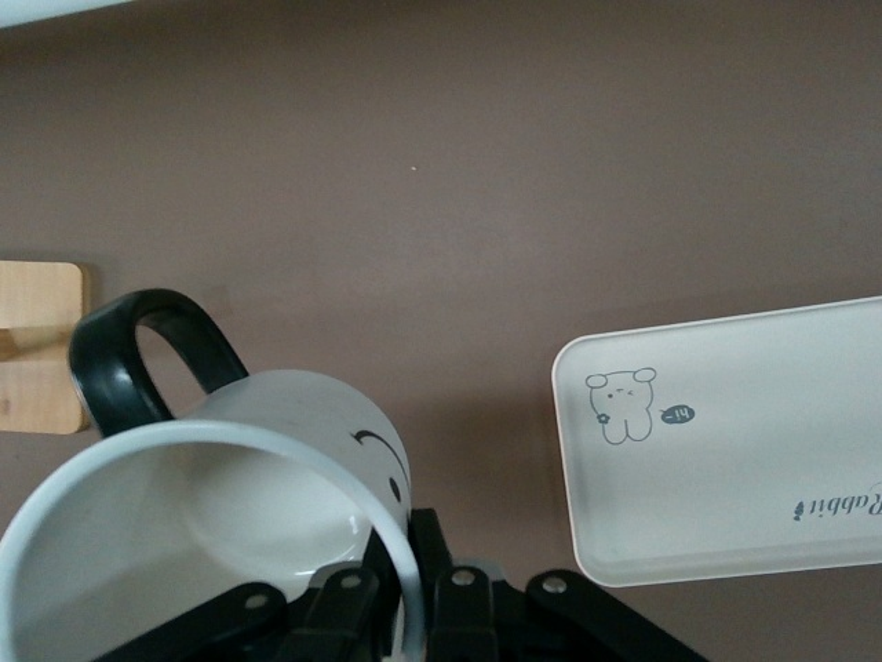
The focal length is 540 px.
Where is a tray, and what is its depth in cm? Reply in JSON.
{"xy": [721, 440], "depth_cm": 45.1}
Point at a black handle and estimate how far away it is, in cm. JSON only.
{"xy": [120, 396], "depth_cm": 12.4}
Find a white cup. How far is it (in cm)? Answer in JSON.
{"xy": [268, 486], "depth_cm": 20.4}
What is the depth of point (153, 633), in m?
0.100
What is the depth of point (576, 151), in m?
0.453
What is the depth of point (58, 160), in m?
0.495
